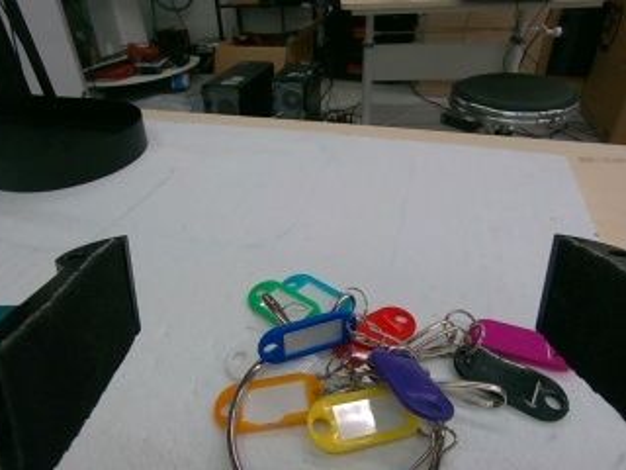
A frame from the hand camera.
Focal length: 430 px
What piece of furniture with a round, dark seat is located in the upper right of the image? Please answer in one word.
Stool
depth of point x=482, y=83
Round it. Answer in a sentence.
The image puts point x=482, y=83 at a depth of 122cm.
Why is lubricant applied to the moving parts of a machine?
Lubricant is applied to reduce friction and wear between the moving parts.
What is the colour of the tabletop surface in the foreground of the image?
The tabletop surface in the foreground is white.
From the camera's point of view, which is nearer: point x=415, y=257 or point x=558, y=65? Answer in a sentence.
Looking at point x=415, y=257 and point x=558, y=65, the camera sits closer to point x=415, y=257.
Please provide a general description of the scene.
A bunch of colourful plastic key tags with metal rings lies on a table between two dark gripper fingers. A black object with a rounded rim stands at the left of the table. Behind the table, a cluttered room contains a round stool, dark boxy equipment, cables and a cardboard box.
how much farther is the black oval tray located at x=8, y=138 compared to point x=398, y=161
Round it. Answer in a sentence.
The front-to-back separation from point x=398, y=161 back to the black oval tray located at x=8, y=138 is 8cm.
How distant is the black oval tray located at x=8, y=138 from point x=398, y=161? Round it. Answer in a sentence.
The segment joining point x=398, y=161 and the black oval tray located at x=8, y=138 has a length of 43cm.
